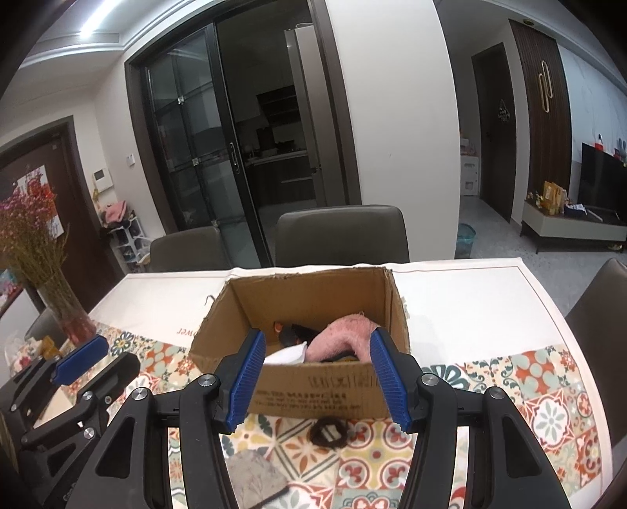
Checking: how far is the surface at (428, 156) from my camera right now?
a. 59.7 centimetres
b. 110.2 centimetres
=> b
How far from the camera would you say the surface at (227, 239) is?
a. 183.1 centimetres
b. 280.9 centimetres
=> a
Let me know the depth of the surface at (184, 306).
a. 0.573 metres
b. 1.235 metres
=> a
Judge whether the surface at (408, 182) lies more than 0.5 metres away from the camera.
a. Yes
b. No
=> a
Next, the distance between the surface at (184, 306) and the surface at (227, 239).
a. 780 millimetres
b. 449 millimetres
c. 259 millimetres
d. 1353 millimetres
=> d
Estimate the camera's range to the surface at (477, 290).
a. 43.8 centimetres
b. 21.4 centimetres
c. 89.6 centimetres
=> a
